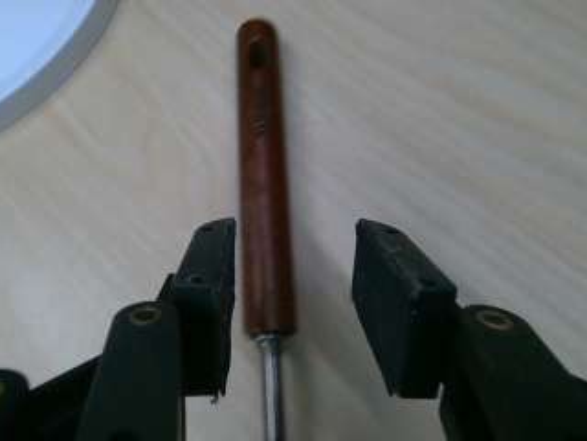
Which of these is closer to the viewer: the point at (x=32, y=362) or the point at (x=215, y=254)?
the point at (x=215, y=254)
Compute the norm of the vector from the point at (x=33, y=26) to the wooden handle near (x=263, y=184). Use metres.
roughly 0.136 m
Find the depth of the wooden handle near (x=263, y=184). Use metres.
roughly 0.137 m
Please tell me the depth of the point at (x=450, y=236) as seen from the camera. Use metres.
roughly 0.147 m
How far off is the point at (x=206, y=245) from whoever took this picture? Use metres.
roughly 0.086 m
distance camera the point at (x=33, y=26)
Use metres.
roughly 0.170 m
